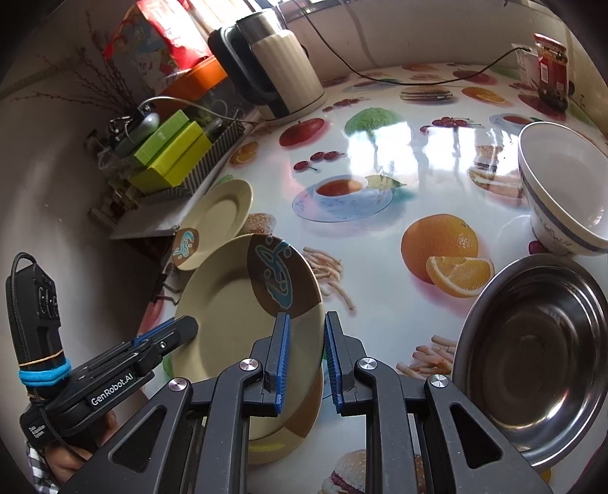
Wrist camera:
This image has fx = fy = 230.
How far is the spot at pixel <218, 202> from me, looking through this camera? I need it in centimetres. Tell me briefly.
Estimated at 32.3 cm.
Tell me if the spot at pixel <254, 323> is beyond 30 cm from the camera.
No.
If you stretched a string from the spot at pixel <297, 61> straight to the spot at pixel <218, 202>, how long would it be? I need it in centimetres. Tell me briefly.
Just about 29.4 cm.
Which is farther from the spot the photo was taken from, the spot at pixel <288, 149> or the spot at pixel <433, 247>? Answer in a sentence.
The more distant is the spot at pixel <288, 149>.
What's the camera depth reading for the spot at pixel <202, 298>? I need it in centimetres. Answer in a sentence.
That's 18.3 cm.
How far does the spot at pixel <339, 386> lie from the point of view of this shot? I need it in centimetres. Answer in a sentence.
That's 7.0 cm.
